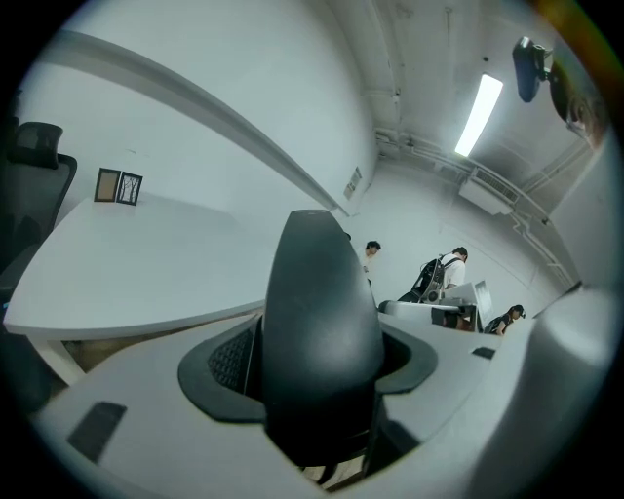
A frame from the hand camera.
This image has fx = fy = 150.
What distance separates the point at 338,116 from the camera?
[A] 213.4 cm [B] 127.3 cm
[B]
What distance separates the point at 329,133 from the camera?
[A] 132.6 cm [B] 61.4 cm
[A]
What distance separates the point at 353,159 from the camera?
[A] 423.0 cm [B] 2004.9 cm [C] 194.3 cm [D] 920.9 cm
[C]
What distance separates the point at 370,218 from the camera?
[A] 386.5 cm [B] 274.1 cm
[B]
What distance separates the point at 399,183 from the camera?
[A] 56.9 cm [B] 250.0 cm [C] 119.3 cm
[B]
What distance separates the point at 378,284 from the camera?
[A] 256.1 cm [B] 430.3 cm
[A]
